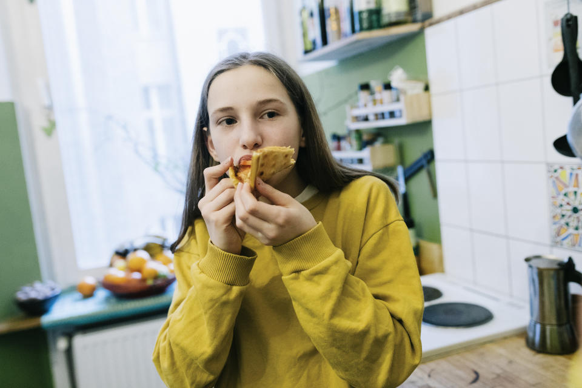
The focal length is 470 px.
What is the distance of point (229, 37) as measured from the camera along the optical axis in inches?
101

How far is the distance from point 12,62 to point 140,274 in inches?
46.6

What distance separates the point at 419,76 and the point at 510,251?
73 centimetres

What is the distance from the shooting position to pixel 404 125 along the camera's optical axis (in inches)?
76.4

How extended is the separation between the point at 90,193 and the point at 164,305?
0.74m

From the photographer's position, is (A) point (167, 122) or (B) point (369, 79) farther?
(A) point (167, 122)

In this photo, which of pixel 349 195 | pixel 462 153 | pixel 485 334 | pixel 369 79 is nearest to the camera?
pixel 349 195

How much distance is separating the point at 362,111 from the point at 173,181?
3.56 feet

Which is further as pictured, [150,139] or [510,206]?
[150,139]

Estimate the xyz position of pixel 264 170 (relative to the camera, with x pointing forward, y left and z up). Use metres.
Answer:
(0.79, 0.05, 0.04)

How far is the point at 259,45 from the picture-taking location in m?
2.65

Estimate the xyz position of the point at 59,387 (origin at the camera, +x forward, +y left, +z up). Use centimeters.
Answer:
(221, 109, -91)

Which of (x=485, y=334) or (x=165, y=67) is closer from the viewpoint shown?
(x=485, y=334)

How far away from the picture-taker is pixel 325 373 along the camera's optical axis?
89 cm

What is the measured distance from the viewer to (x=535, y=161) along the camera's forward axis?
1.37m

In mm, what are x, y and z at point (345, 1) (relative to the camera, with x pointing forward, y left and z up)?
(1854, -216, 760)

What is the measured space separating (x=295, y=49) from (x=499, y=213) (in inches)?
63.4

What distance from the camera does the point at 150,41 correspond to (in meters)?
2.44

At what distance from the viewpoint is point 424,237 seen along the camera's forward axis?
1966 mm

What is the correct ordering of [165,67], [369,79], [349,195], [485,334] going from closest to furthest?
[349,195] < [485,334] < [369,79] < [165,67]

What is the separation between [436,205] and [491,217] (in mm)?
308

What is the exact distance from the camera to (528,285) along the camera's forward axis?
4.47 ft

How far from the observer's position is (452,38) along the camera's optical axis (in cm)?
160
